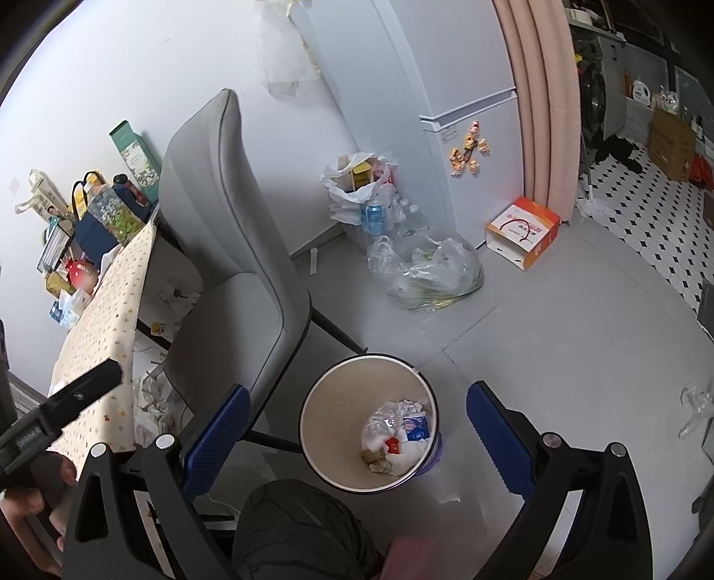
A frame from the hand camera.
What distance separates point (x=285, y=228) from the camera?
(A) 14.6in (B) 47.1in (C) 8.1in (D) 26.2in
(B) 47.1in
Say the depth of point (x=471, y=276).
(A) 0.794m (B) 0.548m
(A) 0.794m
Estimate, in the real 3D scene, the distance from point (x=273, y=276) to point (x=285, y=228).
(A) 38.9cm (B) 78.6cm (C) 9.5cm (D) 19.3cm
(B) 78.6cm
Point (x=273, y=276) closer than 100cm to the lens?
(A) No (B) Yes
(B) Yes
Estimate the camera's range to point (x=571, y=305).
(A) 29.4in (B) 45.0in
(A) 29.4in
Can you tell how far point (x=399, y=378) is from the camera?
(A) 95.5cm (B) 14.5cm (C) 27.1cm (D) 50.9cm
(D) 50.9cm
